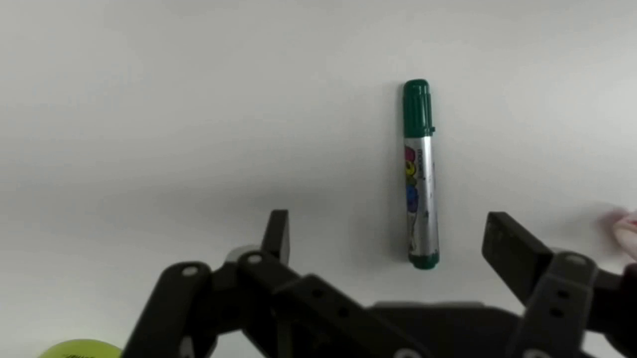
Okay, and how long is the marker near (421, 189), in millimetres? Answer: 116 millimetres
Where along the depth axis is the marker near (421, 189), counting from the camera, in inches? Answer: 8.7 inches
